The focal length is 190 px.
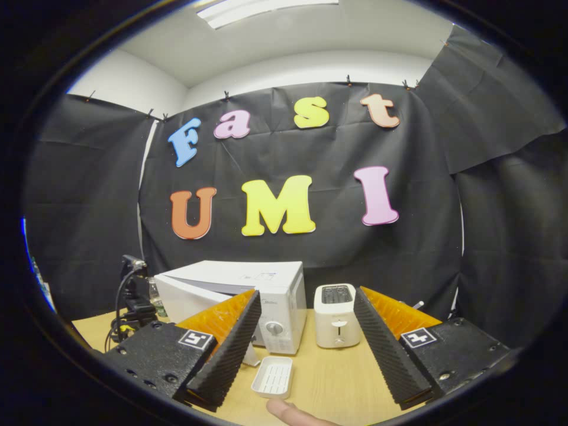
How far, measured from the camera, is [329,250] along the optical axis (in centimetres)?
81.4

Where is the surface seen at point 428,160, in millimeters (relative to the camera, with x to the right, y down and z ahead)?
(718, -313, 723)

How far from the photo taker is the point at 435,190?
0.70m

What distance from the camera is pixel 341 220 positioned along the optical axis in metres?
0.82

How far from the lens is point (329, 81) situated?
94.9 centimetres

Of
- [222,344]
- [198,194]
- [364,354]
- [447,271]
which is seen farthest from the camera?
[198,194]

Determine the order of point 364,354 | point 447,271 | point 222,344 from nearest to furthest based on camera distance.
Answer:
point 222,344 < point 364,354 < point 447,271

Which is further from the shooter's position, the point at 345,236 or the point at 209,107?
the point at 209,107

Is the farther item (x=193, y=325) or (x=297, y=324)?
(x=297, y=324)

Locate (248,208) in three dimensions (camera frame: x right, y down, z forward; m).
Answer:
(-0.175, -0.025, 0.927)

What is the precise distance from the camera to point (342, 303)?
42.9 cm

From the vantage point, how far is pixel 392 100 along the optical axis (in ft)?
2.69

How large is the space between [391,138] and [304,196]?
58.3 cm

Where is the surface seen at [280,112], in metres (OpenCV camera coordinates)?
(-0.032, -0.671, 0.980)

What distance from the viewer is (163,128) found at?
1.05 metres

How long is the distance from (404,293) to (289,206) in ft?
2.43

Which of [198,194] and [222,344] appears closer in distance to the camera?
[222,344]

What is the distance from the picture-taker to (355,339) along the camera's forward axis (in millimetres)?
376

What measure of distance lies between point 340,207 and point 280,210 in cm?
27.8

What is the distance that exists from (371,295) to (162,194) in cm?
120.7

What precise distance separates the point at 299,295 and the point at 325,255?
13.72 inches

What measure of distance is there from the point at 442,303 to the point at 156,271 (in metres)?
1.64

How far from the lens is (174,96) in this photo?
1117 mm
